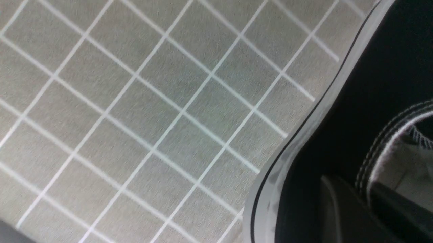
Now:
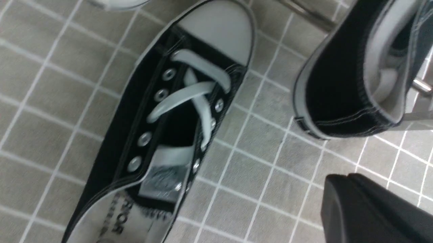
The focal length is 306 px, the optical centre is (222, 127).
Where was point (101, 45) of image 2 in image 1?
out of view
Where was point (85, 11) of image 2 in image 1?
out of view
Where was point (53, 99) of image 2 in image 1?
out of view
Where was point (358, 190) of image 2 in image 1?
on the gripper
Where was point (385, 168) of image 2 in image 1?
out of view
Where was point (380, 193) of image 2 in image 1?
on the gripper
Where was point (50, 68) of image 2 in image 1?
out of view
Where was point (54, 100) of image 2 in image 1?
out of view
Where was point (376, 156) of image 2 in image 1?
out of view
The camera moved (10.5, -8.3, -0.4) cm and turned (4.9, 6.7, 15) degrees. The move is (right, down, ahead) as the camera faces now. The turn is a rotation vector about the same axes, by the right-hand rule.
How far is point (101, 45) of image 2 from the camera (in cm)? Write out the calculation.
Same point in image 1: out of view, so can't triangulate
Estimated depth ≈ 27.8 cm
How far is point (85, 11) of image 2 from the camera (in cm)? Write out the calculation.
Same point in image 1: out of view, so can't triangulate
Estimated depth ≈ 27.4 cm
